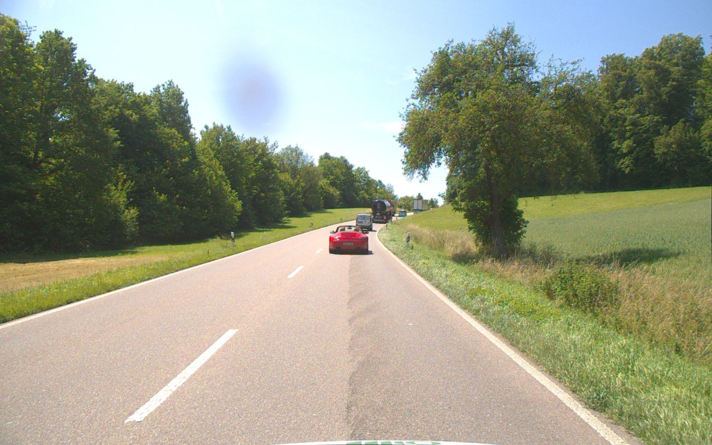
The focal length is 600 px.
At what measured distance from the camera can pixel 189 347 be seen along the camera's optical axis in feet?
24.3

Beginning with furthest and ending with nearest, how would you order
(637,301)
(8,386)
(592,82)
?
(592,82) → (637,301) → (8,386)

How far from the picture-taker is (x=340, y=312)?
10130mm

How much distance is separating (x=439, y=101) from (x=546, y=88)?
5.20 meters

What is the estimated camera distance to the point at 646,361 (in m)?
5.98

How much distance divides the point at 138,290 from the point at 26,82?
44225 mm

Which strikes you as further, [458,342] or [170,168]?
[170,168]

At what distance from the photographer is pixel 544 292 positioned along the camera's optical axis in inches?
606

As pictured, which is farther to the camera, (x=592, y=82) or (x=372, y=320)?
(x=592, y=82)

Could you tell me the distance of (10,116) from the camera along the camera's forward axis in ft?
162

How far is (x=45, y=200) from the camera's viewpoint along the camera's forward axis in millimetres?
54980

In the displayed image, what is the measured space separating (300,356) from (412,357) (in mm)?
1259

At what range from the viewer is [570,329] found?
25.9ft

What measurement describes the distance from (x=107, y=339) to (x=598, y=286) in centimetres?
1049

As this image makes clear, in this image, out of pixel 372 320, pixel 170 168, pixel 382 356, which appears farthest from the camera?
pixel 170 168

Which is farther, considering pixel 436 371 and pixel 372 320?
pixel 372 320

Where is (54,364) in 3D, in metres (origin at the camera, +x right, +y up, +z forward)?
(-3.33, -1.51, 6.49)

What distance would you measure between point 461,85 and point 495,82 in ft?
9.61

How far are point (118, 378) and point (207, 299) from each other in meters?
5.98

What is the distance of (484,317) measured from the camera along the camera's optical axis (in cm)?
925

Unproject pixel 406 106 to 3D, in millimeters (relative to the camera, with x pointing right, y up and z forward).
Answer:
(2500, 5962, 33305)

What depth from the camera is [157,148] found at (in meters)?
74.7

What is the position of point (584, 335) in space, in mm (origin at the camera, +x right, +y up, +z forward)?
(2773, -1379, 7461)
